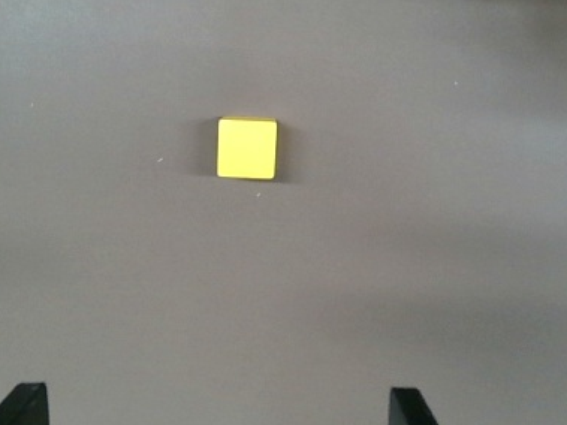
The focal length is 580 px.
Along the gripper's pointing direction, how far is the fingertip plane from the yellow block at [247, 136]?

~0.349 metres

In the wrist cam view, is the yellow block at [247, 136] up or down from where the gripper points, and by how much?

0.067 metres up

